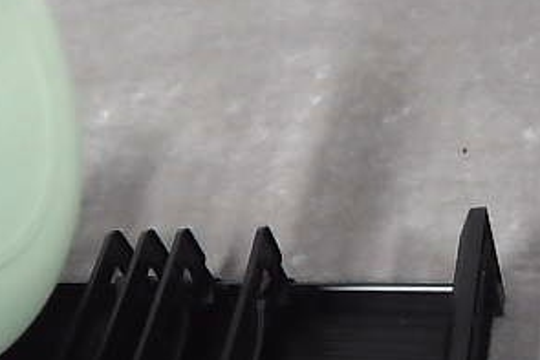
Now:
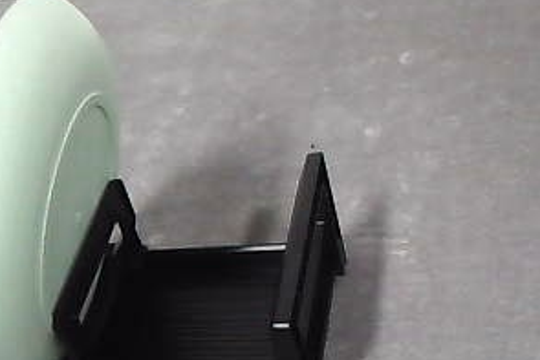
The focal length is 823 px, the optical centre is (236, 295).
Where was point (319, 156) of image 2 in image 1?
[483, 208]
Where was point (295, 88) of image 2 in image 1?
[443, 74]
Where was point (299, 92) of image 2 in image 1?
[447, 79]
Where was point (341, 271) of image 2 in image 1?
[500, 312]
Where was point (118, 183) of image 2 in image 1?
[266, 232]
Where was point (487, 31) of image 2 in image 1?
out of view
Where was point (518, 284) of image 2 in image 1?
out of view
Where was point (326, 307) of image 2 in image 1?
out of view
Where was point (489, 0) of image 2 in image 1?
out of view
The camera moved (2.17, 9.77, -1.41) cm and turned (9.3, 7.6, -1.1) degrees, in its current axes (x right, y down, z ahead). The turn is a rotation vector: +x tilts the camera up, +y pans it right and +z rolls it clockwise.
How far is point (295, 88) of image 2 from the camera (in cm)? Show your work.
Same point in image 1: (443, 74)
Lens distortion: small
With the camera's turn undone = (443, 74) rotated by (-9.3, -7.6, 1.1) degrees = (328, 219)
Shift in y = 219 − 88 = 131 px
Pixels from centre = 219 − 295 = -76 px
Depth = (focal length × move down − pixels from centre × move ahead) ÷ shift = (823 × 9.77 − (-76) × (-1.41)) ÷ 131 = (8040.71 − 107.16) ÷ 131 = 7933.55 ÷ 131 = 60.6 cm
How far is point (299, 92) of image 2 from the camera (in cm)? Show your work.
Same point in image 1: (447, 79)
Lens distortion: small
With the camera's turn undone = (447, 79) rotated by (-9.3, -7.6, 1.1) degrees = (332, 224)
Shift in y = 224 − 92 = 132 px
Pixels from centre = 224 − 295 = -71 px
Depth = (focal length × move down − pixels from centre × move ahead) ÷ shift = (823 × 9.77 − (-71) × (-1.41)) ÷ 132 = (8040.71 − 100.11) ÷ 132 = 7940.6 ÷ 132 = 60.2 cm
